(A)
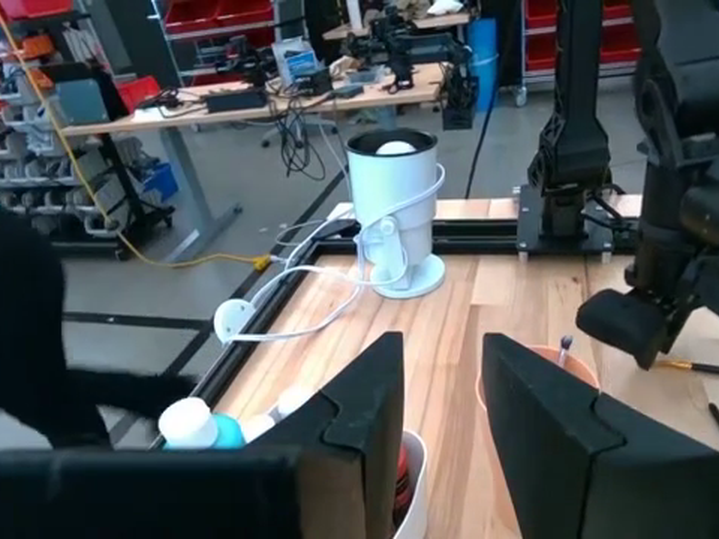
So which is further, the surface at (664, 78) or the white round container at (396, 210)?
white round container at (396, 210)
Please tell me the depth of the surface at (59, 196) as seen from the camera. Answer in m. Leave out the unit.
2.81
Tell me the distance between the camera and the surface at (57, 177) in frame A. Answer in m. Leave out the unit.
2.66
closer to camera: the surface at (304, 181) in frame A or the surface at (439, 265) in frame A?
surface at (439, 265) in frame A
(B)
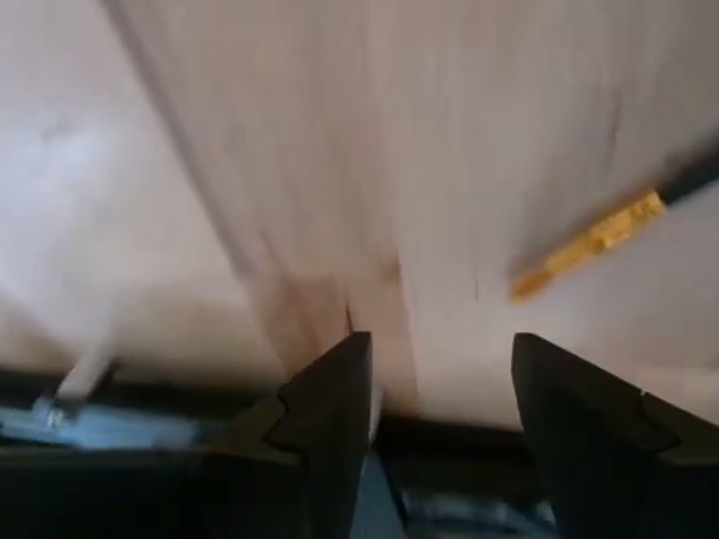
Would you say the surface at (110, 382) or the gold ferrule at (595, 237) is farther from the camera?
surface at (110, 382)
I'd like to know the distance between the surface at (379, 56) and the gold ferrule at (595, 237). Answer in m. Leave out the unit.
0.06
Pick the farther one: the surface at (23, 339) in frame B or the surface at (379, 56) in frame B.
surface at (23, 339) in frame B
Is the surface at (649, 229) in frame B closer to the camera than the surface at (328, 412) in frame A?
no
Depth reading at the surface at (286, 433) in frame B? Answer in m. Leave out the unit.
0.06
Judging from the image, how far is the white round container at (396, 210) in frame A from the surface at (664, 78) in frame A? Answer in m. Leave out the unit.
0.29
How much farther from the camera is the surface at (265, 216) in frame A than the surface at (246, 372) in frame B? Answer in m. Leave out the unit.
2.91
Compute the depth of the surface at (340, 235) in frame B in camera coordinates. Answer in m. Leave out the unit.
0.12
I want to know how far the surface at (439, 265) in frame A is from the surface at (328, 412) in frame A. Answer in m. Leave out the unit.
0.59
